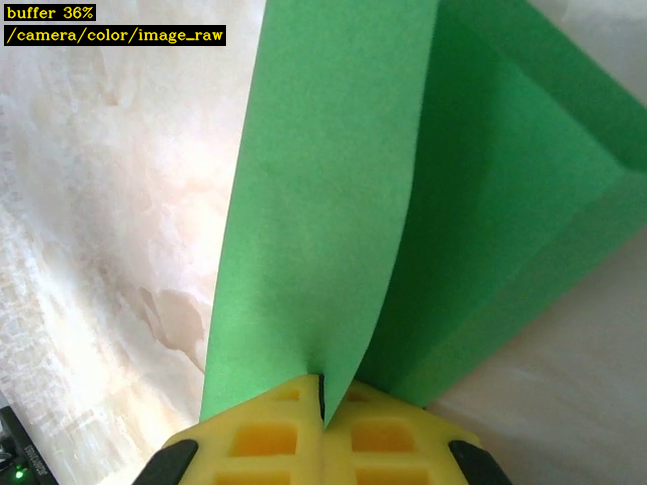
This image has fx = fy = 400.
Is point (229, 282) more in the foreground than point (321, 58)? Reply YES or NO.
NO
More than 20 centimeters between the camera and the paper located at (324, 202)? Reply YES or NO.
NO
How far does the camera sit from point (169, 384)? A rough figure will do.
15 centimeters
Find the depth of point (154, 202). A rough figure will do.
13 centimeters
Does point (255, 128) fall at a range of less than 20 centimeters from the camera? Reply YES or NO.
YES
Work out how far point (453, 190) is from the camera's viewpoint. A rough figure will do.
6 centimeters
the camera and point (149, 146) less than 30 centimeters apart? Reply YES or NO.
YES
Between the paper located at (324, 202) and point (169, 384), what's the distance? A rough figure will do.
12 centimeters
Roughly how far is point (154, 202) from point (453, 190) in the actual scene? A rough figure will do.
10 centimeters
